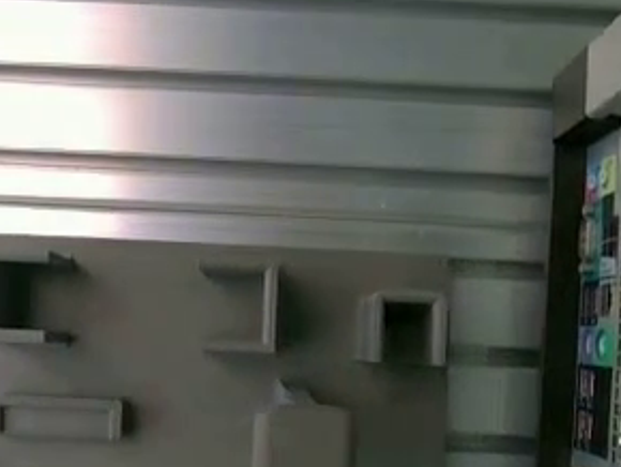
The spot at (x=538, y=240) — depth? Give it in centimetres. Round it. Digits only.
40
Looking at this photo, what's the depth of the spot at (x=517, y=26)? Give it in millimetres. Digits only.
409
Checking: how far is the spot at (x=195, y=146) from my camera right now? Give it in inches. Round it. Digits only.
16
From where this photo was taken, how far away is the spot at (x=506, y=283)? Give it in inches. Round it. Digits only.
16
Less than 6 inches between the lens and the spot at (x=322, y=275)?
No
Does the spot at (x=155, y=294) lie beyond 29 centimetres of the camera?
Yes
